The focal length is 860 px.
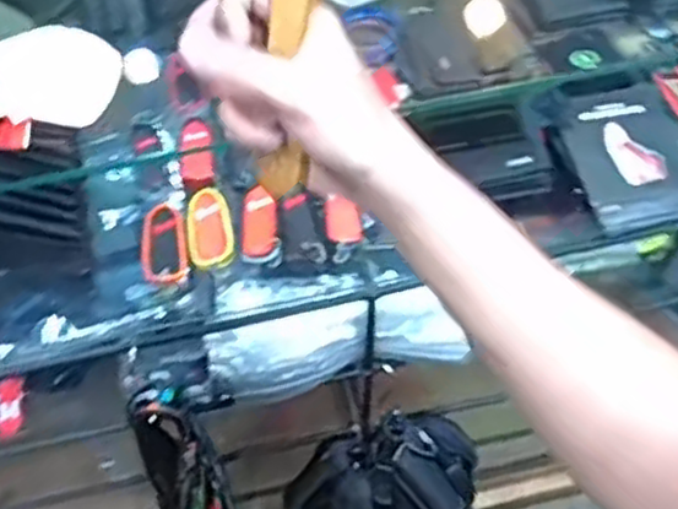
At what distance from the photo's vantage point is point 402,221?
441mm

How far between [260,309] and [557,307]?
44.1 centimetres

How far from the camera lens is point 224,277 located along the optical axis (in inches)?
33.43

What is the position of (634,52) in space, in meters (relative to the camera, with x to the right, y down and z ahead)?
(0.338, -0.234, 0.986)

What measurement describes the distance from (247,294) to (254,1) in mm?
476

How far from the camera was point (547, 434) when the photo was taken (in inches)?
18.95

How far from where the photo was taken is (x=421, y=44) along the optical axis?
0.915m

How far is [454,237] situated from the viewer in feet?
1.434

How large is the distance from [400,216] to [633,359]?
14.2 cm

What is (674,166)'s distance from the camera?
2.822ft

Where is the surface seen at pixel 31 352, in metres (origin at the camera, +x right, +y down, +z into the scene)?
(-0.342, 0.106, 0.966)

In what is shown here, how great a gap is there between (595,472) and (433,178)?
0.584ft

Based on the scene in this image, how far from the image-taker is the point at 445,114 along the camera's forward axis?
851mm

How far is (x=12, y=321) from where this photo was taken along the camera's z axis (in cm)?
95.0

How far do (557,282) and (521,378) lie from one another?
2.08 inches

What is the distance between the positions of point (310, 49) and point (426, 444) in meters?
0.689

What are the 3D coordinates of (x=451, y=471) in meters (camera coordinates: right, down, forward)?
(0.124, 0.237, 1.024)

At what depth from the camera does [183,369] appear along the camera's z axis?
41.86 inches
